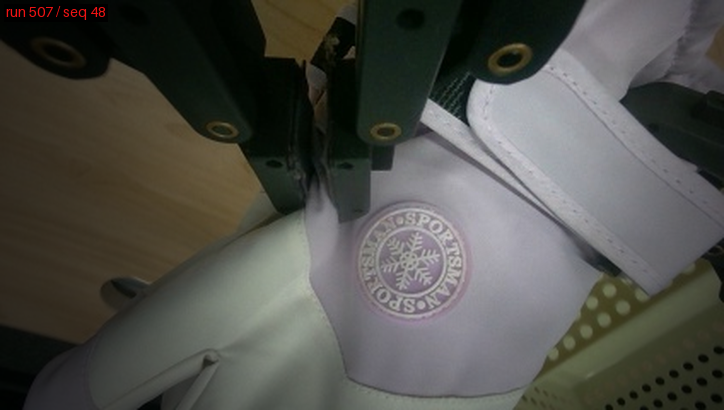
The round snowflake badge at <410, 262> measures 1.1 inches across.
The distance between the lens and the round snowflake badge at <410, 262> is 3.6 inches.
